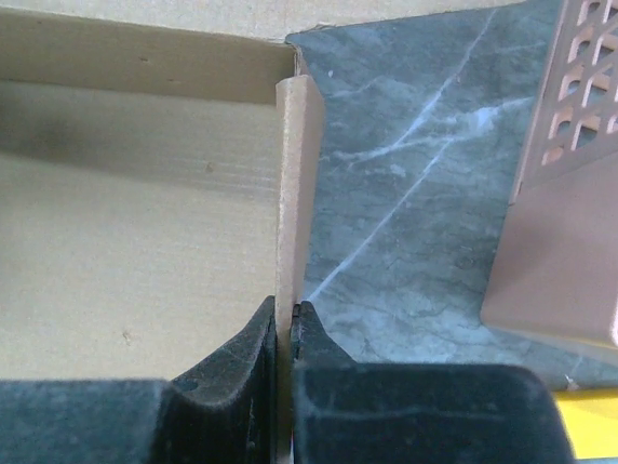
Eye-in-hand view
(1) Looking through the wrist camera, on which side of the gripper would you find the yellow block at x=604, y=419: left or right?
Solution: Right.
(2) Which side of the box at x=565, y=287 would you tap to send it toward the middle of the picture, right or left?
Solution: Right.
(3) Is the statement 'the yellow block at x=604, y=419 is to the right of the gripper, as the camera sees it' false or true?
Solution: True.
